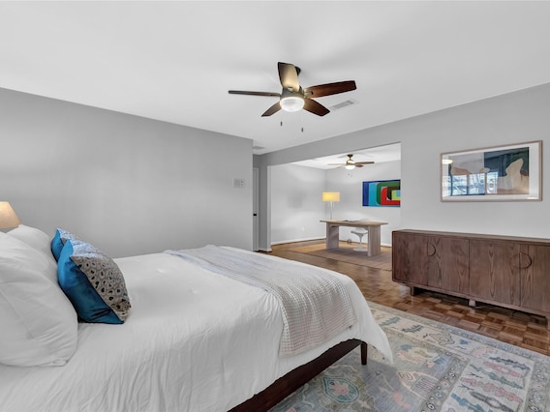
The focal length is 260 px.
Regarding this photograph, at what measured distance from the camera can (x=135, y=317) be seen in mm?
1324

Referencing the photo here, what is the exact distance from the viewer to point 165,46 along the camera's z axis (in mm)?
2203

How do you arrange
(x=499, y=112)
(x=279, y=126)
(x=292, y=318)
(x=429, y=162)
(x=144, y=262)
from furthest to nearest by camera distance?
(x=279, y=126), (x=429, y=162), (x=499, y=112), (x=144, y=262), (x=292, y=318)

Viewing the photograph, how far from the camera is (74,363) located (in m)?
0.99

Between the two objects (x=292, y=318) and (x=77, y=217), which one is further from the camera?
(x=77, y=217)

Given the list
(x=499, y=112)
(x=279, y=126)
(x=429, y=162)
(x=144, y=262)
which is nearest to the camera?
(x=144, y=262)

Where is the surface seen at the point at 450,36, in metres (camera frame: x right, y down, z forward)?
(1.36, -1.31, 1.97)

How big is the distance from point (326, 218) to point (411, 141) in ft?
18.2

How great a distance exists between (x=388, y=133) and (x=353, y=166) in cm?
316

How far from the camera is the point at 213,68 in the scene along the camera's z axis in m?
2.51

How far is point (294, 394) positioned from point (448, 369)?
1181 millimetres

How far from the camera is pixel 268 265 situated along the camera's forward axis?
2.26 metres

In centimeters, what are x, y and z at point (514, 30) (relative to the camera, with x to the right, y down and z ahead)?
(179, -131, 189)

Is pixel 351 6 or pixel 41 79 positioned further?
pixel 41 79

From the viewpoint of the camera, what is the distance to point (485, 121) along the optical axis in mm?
3131

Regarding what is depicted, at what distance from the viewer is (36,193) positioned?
3198 mm

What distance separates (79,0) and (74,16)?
21 centimetres

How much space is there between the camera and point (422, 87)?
2.84m

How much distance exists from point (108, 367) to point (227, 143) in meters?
4.19

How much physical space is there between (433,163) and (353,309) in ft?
8.97

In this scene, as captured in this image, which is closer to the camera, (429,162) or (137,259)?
(137,259)

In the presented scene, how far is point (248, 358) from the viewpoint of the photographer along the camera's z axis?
4.33 feet

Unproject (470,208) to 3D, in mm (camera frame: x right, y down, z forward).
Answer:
(2507, 31, 3273)
